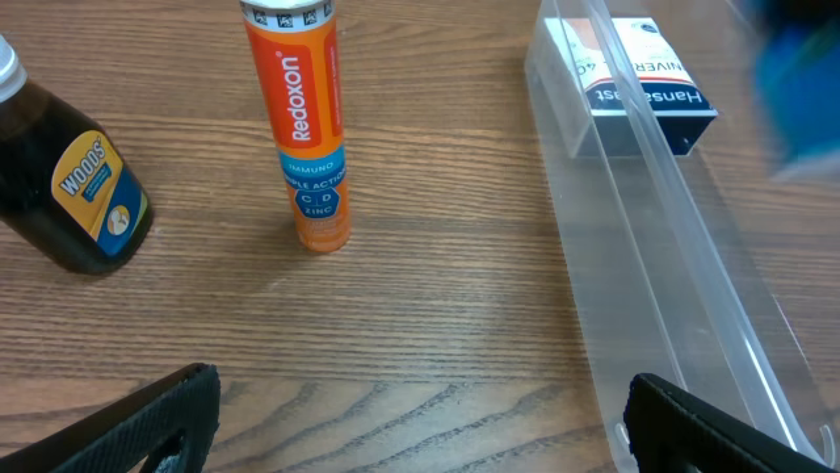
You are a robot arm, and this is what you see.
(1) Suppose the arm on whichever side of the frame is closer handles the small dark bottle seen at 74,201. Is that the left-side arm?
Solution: Yes
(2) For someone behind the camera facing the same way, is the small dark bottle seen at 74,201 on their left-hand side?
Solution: Yes
